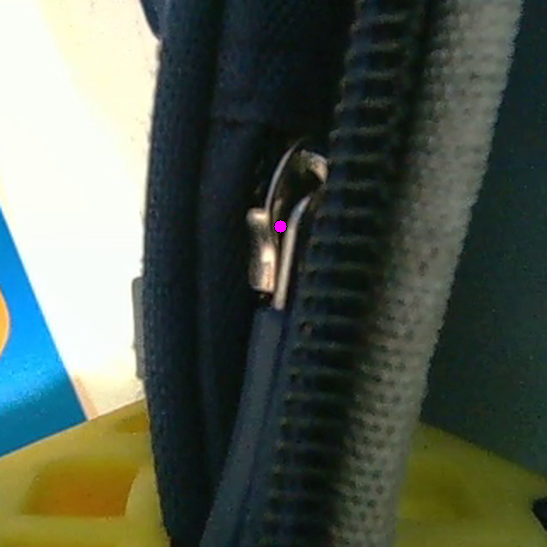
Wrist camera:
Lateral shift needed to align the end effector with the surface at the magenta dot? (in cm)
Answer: Right 0.2cm.
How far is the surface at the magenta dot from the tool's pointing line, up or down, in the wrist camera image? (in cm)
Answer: Up 4.3cm.
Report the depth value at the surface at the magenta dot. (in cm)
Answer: About 5.8cm.
